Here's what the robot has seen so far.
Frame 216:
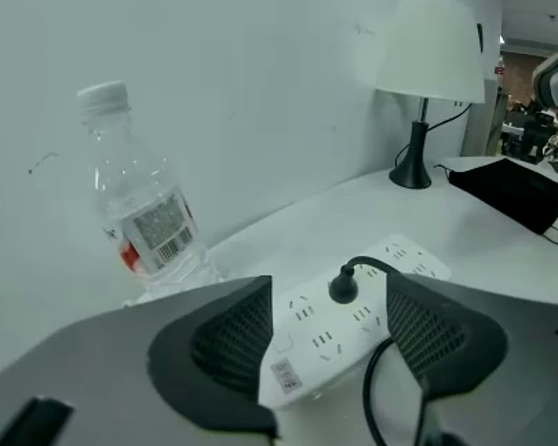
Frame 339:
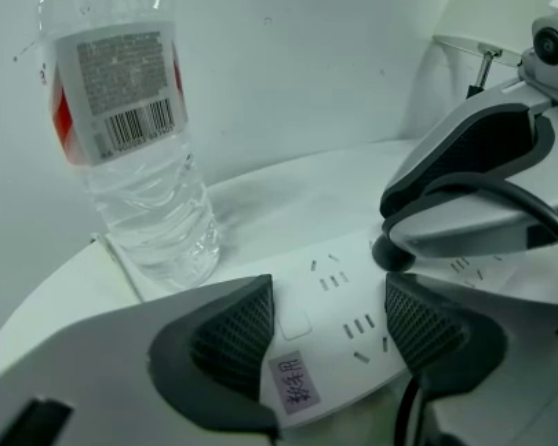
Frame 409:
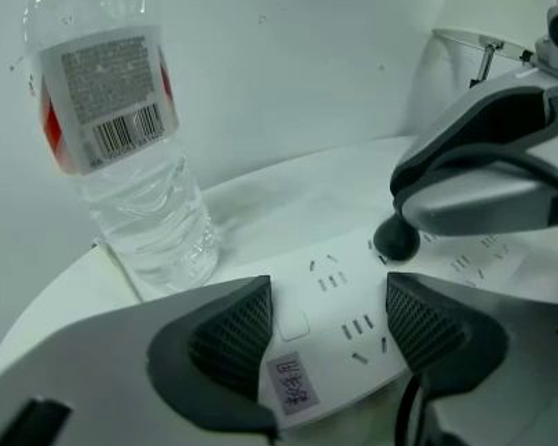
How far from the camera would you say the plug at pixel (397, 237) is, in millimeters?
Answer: ~101 mm
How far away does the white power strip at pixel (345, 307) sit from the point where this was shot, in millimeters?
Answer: ~102 mm
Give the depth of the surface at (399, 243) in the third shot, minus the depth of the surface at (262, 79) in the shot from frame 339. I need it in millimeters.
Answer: -92 mm
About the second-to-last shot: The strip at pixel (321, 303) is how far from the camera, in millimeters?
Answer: ~110 mm
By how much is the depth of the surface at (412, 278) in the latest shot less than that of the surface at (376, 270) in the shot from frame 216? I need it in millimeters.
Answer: 125 mm
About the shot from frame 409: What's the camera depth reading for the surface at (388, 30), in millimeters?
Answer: ~181 mm
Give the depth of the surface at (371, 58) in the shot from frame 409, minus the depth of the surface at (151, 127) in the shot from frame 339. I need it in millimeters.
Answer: 132 mm
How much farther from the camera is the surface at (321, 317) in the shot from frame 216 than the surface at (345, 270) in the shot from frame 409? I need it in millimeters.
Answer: 69 mm
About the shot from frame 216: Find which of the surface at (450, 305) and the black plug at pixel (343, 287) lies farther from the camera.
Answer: the black plug at pixel (343, 287)
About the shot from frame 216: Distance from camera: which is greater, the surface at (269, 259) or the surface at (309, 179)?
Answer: the surface at (309, 179)
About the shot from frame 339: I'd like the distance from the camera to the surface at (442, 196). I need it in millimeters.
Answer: ~67 mm
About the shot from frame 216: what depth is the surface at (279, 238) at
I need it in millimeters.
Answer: ~310 mm
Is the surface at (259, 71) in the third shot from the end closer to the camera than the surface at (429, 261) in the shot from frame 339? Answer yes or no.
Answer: no
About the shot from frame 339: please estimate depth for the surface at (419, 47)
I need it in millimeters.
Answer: ~212 mm
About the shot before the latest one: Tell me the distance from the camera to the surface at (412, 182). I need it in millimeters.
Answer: ~89 mm
